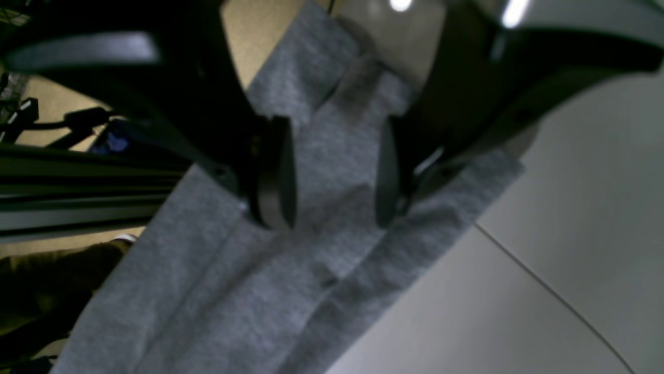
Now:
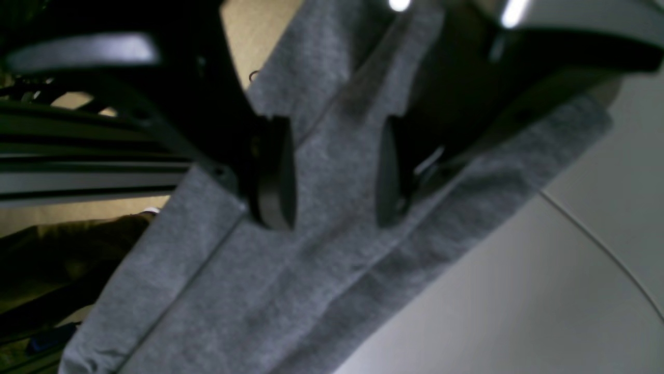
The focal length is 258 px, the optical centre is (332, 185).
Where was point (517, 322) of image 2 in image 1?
[469, 348]
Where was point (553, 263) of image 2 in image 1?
[495, 292]
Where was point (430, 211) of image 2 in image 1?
[389, 246]
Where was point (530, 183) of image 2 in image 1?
[467, 221]
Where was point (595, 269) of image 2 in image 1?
[534, 297]
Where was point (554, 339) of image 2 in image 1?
[503, 364]
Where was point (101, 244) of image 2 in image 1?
[70, 276]
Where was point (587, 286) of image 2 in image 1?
[528, 313]
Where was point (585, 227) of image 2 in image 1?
[520, 259]
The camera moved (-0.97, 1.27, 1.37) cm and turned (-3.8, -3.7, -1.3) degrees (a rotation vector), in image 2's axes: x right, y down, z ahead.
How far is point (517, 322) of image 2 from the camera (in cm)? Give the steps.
Same point in image 1: (469, 348)
Lens distortion: too large to triangulate
Estimated depth ≈ 14.1 cm
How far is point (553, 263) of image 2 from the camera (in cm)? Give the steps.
Same point in image 1: (495, 292)
Lens distortion: too large to triangulate
Estimated depth ≈ 13.6 cm
